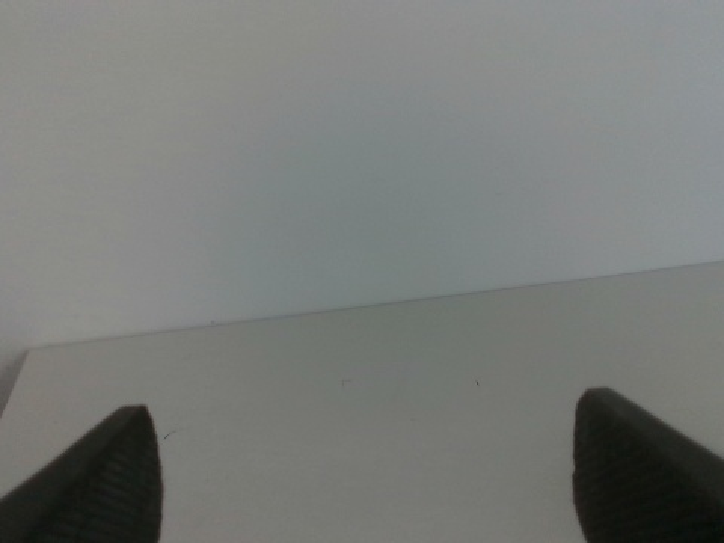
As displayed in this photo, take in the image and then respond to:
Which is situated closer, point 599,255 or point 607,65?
point 607,65

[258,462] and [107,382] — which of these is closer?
[258,462]

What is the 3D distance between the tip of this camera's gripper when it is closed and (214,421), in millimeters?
472

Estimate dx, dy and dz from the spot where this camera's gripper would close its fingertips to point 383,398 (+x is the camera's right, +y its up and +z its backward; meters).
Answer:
(0.017, -0.078, -0.464)

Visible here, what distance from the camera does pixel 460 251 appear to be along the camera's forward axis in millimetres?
687

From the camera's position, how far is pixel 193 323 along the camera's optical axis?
2.262 ft

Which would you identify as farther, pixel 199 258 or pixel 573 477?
pixel 199 258

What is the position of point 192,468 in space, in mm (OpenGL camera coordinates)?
(-129, -150, -518)

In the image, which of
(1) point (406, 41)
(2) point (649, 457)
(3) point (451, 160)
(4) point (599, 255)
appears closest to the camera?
(2) point (649, 457)

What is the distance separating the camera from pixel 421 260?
0.688 m

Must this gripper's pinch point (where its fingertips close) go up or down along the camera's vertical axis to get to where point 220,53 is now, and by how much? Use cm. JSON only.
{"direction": "up", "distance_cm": 21.5}

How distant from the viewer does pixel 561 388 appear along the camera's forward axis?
0.588m

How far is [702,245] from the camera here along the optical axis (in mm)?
721

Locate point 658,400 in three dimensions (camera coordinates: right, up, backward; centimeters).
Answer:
(24.4, -10.6, -56.9)

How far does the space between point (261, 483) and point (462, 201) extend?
1.057ft

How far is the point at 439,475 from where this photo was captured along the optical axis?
19.82 inches

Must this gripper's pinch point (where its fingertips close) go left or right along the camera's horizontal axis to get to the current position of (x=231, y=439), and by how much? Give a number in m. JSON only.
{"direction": "left", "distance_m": 0.106}

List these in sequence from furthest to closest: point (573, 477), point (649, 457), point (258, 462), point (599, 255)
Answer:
point (599, 255) > point (258, 462) > point (573, 477) > point (649, 457)

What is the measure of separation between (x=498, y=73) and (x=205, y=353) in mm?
376

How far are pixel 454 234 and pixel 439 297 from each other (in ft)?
0.264

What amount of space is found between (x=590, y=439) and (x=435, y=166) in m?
0.543

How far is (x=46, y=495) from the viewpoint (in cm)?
8.6

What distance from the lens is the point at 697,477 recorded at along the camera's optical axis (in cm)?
8.6

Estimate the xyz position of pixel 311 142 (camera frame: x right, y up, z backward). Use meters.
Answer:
(-0.046, 0.117, -0.617)

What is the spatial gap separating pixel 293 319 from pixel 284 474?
0.222 m

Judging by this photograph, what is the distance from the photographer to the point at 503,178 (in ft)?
2.146

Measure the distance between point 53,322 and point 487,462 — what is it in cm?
43.3
